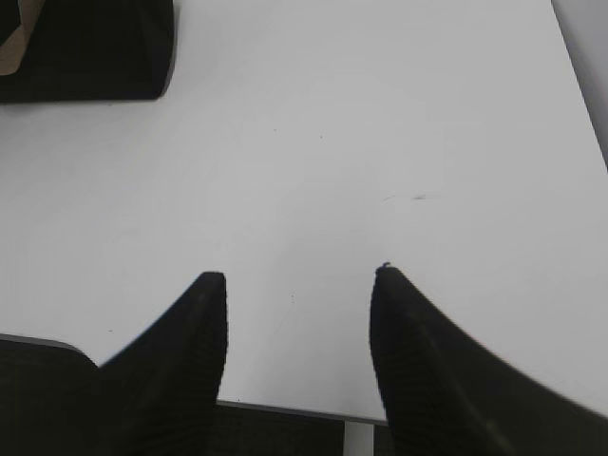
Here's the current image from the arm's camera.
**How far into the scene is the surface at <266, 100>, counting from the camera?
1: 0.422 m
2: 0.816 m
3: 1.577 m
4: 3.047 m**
1: 0.422 m

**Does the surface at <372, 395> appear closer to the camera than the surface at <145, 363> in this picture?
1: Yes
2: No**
2: No

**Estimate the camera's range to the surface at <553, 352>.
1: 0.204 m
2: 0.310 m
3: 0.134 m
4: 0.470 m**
2: 0.310 m

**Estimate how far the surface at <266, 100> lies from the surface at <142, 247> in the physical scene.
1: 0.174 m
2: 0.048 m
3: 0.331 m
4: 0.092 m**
1: 0.174 m

